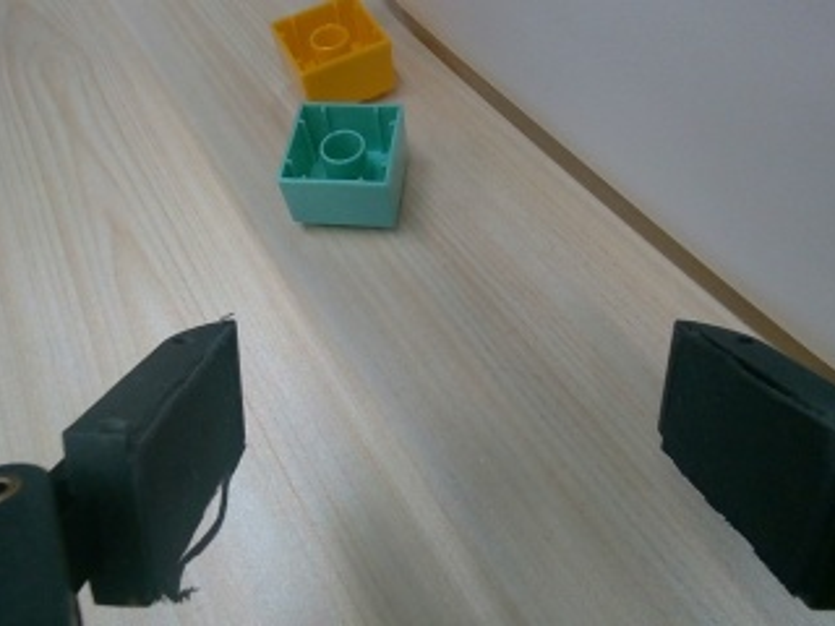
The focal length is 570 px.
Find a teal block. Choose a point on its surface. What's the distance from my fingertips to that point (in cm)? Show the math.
Where the fingertips would meet: pixel (445, 345), depth ≈ 11.2 cm
Teal block: pixel (343, 173), depth ≈ 16.1 cm
Ahead = object depth − fingertip depth = 16.1 − 11.2 = 4.9 cm
Right of the fingertips ≈ -2.5 cm
Down from the fingertips ≈ -4.6 cm
Straight-line distance = √(ahead² + right² + down²) = √(4.9² + (-2.5)² + (-4.6)²) = 7.2 cm
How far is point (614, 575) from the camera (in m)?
0.122
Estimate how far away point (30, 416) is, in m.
0.153
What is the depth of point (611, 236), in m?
0.164
